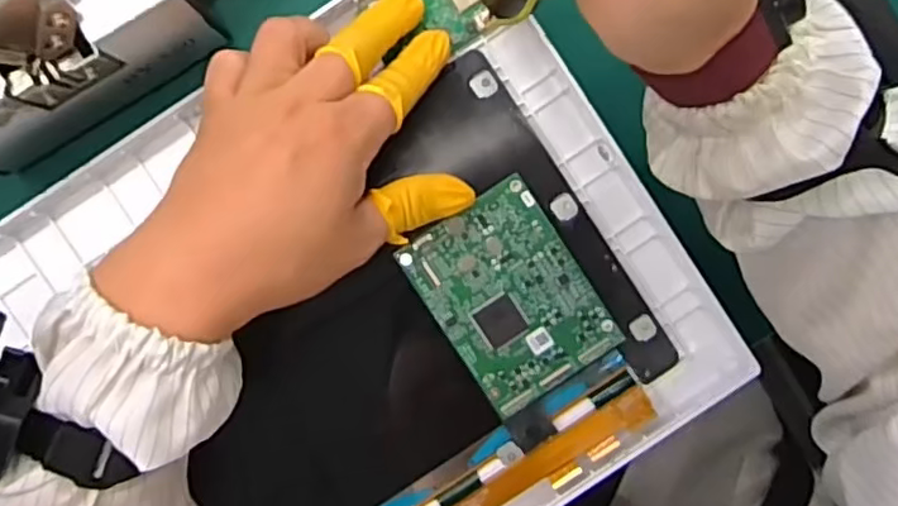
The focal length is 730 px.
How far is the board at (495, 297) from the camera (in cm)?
34.7
